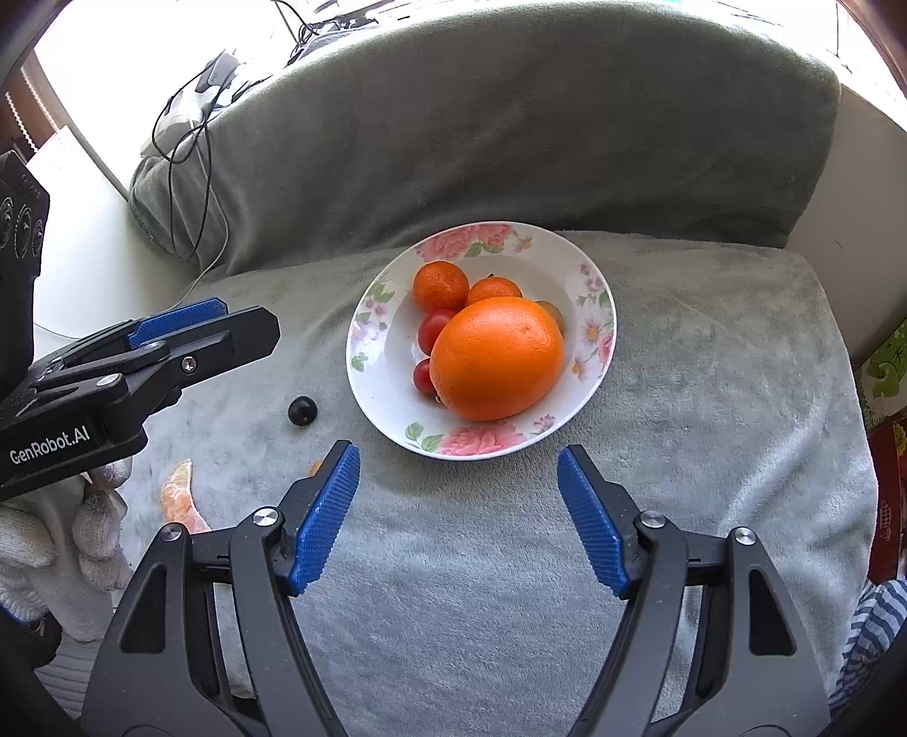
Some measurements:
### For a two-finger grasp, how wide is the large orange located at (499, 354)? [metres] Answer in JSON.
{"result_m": 0.071}

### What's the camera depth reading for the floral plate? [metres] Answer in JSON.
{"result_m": 0.239}

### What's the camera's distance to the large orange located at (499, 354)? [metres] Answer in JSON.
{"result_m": 0.166}

